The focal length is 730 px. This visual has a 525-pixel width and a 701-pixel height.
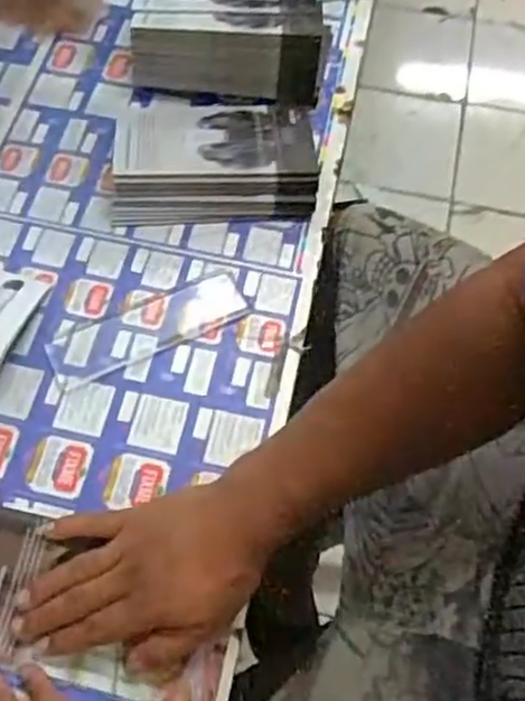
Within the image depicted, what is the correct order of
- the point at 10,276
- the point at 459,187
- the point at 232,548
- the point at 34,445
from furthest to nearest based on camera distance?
the point at 459,187 > the point at 10,276 > the point at 34,445 > the point at 232,548

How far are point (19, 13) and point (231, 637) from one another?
665mm

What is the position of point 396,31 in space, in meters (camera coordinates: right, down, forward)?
(0.332, -0.802, 1.890)

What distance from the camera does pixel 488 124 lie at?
175.1 cm

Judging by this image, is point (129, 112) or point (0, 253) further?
point (129, 112)

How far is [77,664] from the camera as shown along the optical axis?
45.9 cm

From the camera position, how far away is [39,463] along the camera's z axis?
527 millimetres

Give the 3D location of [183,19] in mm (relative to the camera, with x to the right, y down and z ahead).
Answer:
(-76, -310, 684)

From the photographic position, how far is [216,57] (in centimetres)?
68.3

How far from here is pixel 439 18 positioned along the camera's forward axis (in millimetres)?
1919

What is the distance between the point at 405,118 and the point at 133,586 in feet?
4.989

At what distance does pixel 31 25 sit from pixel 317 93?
1.076ft

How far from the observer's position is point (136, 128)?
0.674 metres

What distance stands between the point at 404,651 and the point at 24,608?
0.246m

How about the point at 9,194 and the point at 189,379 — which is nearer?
the point at 189,379

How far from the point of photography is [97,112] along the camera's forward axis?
0.697m

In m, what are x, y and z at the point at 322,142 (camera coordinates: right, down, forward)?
(0.055, -0.196, 0.702)

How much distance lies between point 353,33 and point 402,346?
473mm

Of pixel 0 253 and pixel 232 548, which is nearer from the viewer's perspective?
pixel 232 548

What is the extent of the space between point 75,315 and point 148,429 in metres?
0.119

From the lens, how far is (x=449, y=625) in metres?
0.457

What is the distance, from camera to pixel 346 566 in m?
0.532

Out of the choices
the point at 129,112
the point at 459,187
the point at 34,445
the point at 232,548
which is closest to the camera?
the point at 232,548
